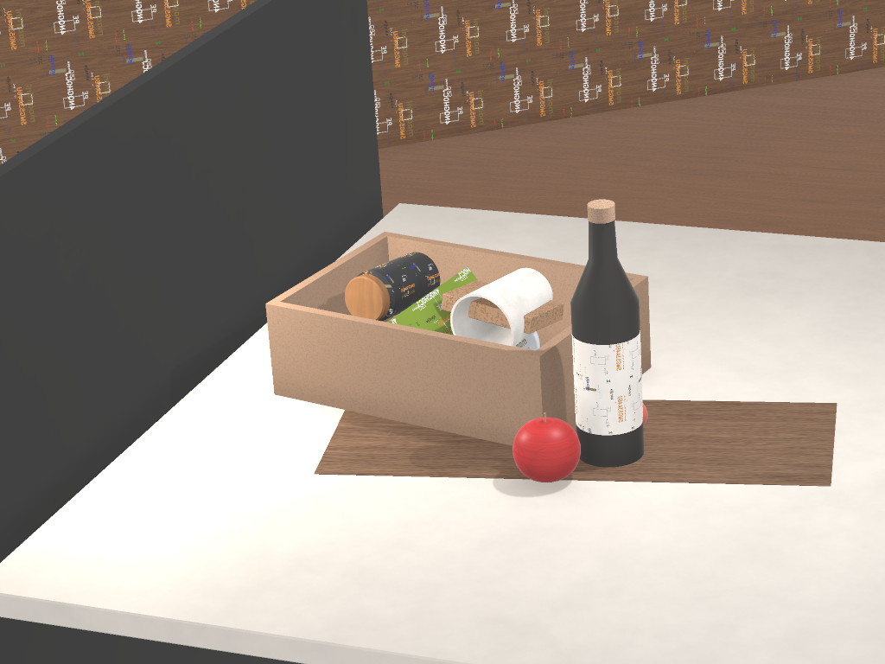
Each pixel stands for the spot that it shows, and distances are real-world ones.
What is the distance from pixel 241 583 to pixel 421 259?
2.053 feet

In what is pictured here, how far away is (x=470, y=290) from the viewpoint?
3027mm

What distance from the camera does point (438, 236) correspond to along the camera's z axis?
11.576 ft

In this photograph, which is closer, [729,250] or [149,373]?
[149,373]

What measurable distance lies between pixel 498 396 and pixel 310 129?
69.4 centimetres

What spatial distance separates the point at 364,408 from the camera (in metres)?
2.998

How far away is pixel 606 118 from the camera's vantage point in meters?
6.191

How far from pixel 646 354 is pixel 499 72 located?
3130 millimetres

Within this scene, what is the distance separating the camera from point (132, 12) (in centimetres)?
578.0

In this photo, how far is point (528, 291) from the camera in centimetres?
297.5

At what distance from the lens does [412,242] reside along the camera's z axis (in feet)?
10.453

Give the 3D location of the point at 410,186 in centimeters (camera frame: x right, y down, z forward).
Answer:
(-7.3, -33.7, 583.0)

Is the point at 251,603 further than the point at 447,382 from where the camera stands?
No

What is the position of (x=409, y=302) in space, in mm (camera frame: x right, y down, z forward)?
(-41, -36, 3082)

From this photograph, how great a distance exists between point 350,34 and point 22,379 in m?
0.939

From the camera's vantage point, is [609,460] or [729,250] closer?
[609,460]

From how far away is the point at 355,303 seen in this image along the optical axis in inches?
120.41
